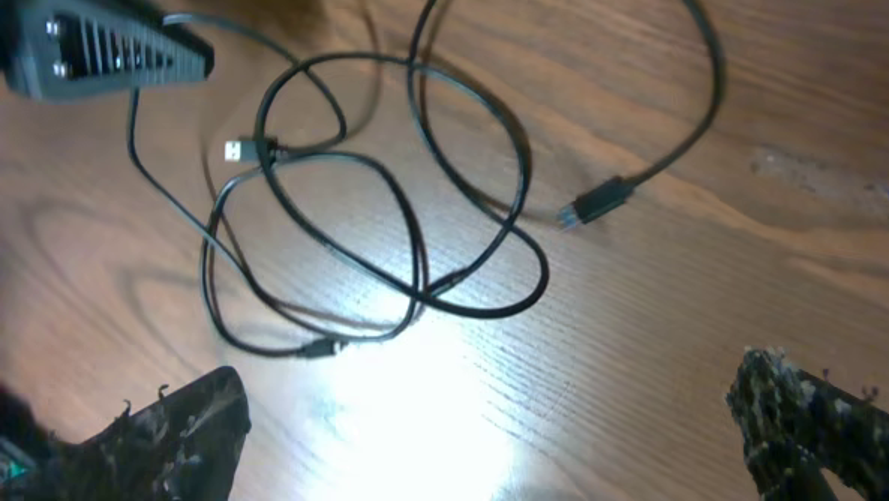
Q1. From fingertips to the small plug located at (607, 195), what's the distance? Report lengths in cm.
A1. Distance is 20.5 centimeters.

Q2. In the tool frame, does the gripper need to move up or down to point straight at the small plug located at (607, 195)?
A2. Shift down.

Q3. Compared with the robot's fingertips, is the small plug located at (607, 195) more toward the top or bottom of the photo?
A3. The small plug located at (607, 195) is closer to the top edge than the robot's fingertips.

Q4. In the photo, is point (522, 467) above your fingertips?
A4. No.

